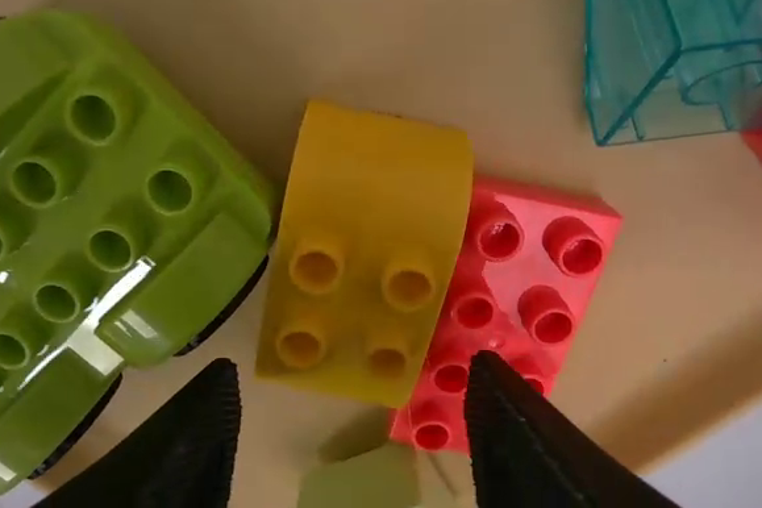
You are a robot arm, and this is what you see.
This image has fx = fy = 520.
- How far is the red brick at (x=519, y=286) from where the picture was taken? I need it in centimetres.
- About 10.4 cm.
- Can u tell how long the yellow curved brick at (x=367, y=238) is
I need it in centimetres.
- About 5.6 cm.
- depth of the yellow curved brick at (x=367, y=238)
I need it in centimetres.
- About 9.3 cm.
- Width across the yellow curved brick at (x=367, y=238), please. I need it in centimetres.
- About 3.2 cm.
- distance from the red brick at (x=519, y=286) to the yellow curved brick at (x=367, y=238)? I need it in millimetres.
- About 35 mm.
